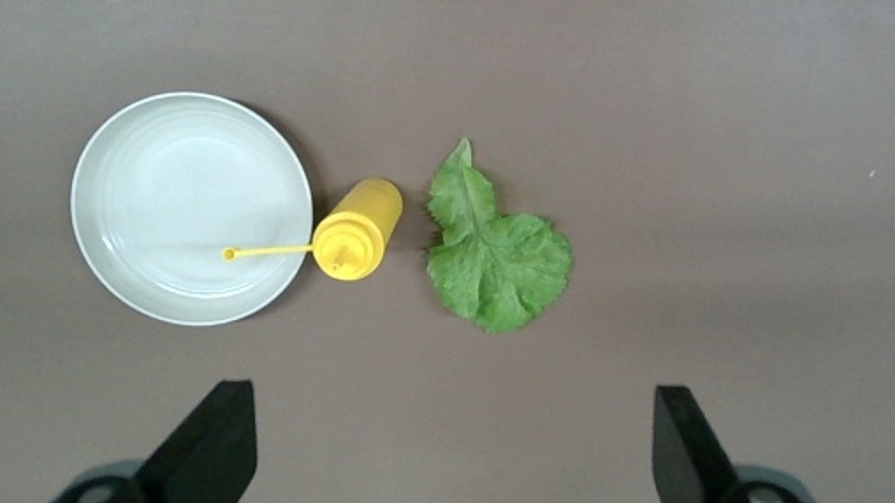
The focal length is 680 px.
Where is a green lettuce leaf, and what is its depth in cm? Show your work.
Position in the image: (498, 255)
Edge pixels: (430, 196), (544, 310)
Apparent size = √((544 − 430)² + (310 − 196)²) = 161 px
Physical size ≈ 14.3 cm
Depth = focal length × physical size / apparent size = 680 × 14.3 / 161 = 60.4 cm
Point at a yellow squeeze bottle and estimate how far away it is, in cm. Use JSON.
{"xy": [357, 227], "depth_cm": 44.7}
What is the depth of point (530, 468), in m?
0.633
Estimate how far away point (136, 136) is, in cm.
56.7
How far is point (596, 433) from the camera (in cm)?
63.0
